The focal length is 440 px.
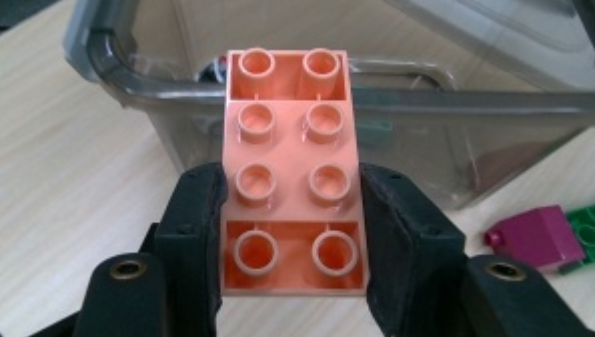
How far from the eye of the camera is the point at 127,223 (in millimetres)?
266

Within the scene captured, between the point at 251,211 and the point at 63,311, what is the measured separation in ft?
0.613

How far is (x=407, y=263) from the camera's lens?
0.258ft

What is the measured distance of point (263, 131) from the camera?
0.401ft

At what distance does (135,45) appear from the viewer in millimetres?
198

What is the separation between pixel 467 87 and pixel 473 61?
1.16 inches

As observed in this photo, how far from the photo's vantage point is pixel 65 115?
30.4 cm

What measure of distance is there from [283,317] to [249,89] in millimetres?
147

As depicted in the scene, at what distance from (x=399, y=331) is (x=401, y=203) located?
24 mm

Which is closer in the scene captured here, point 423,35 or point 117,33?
point 117,33

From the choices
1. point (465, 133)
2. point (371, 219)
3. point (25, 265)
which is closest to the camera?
point (371, 219)

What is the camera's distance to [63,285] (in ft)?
0.796

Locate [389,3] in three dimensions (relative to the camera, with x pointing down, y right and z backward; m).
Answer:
(-0.142, 0.078, -0.386)

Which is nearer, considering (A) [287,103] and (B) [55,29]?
(A) [287,103]

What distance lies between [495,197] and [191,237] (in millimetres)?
269

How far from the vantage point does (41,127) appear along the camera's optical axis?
0.297 m

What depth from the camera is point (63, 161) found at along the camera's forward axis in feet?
0.934

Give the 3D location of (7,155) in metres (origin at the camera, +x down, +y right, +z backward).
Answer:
(-0.009, -0.202, -0.284)

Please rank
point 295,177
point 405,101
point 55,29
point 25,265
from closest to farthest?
point 295,177, point 405,101, point 25,265, point 55,29

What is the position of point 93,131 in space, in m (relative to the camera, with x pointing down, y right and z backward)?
(-0.027, -0.146, -0.299)

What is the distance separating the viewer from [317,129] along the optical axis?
12.4 centimetres

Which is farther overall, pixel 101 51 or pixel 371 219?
pixel 101 51
